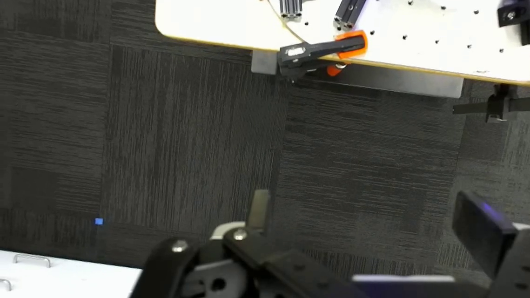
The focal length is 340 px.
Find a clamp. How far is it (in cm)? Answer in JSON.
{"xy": [298, 56], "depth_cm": 40.4}
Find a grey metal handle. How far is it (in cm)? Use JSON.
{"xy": [19, 255], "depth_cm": 104.9}
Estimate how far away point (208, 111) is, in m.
1.150
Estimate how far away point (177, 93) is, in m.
1.140
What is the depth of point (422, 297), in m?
0.090
